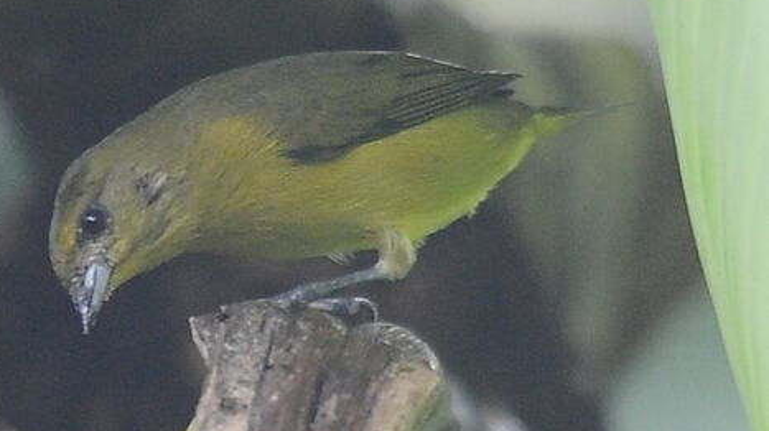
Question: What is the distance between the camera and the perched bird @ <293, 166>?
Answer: Maybe 50.7 cm.

